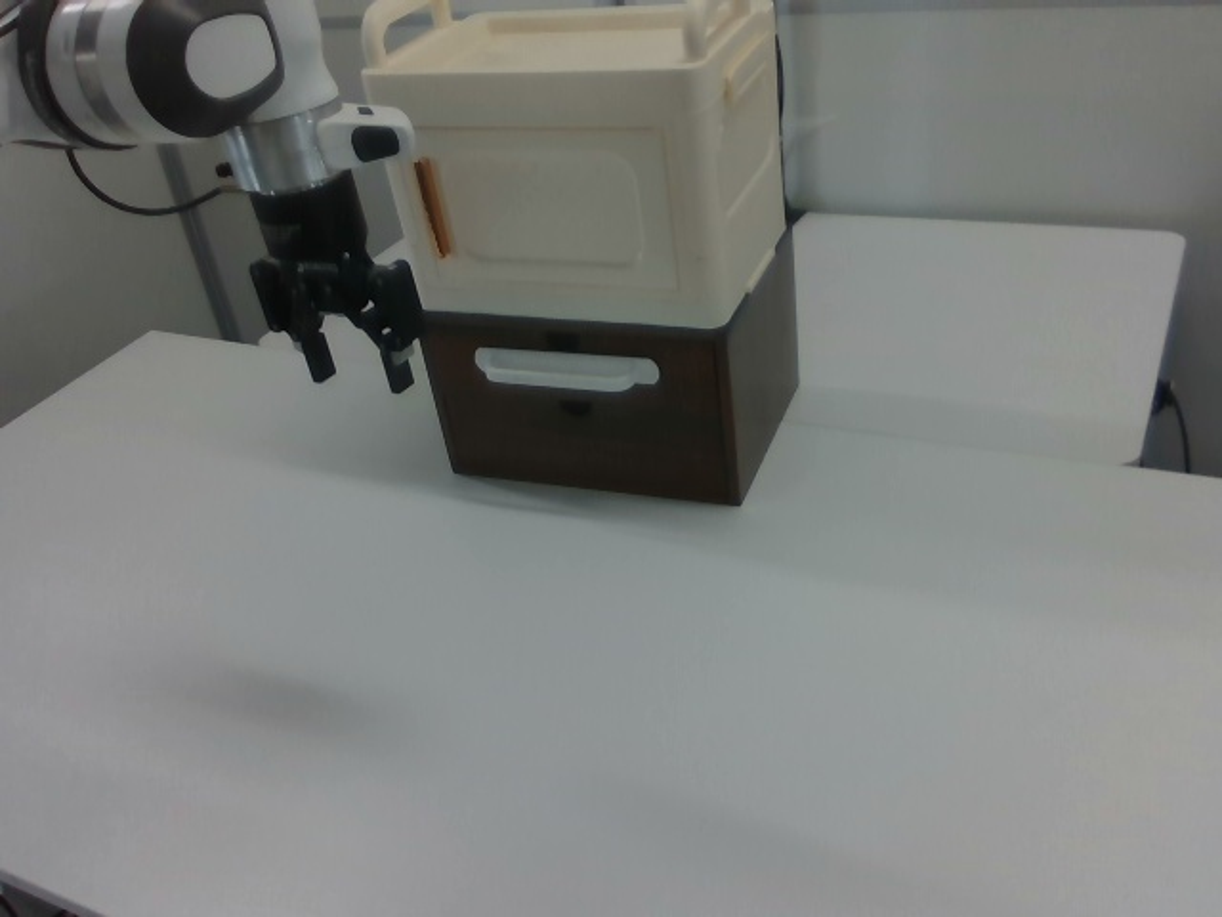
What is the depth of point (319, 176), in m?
0.81
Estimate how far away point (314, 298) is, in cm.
89.0
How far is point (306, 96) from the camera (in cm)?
78.8
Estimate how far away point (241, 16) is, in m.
0.71
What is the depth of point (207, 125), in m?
0.72
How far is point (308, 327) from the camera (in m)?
0.92
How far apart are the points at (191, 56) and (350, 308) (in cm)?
22.5
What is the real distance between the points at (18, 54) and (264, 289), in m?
0.24
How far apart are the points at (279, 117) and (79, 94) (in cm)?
12.8
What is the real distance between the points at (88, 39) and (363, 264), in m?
0.24
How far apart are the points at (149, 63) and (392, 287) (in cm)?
22.6
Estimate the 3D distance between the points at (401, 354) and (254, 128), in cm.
19.7
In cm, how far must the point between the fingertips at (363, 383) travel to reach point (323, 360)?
4.1
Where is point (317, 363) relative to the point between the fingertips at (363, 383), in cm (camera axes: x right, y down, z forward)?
-3.8, -1.6, 0.6
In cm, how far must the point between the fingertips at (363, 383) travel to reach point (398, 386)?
4.5
